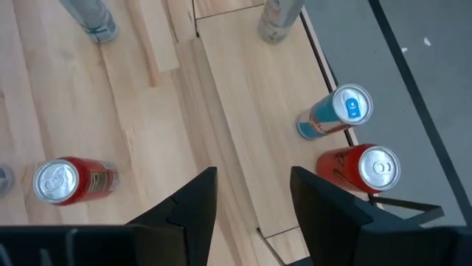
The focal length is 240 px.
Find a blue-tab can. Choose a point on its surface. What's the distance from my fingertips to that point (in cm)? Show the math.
Where the fingertips would meet: pixel (257, 175), depth ~ 10.9 cm
Blue-tab can: pixel (341, 111), depth ~ 29.4 cm
Forward = object depth - fingertip depth = 29.4 - 10.9 = 18.5 cm
Right of the fingertips ~ 12.2 cm
Down from the fingertips ~ -4.8 cm
Distance = sqrt(forward**2 + right**2 + down**2) = sqrt(18.5**2 + 12.2**2 + (-4.8)**2) = 22.7 cm
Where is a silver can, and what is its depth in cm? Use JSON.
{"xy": [89, 11], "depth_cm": 38.5}
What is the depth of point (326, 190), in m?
0.079
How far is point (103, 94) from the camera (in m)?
0.449
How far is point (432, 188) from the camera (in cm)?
133.9
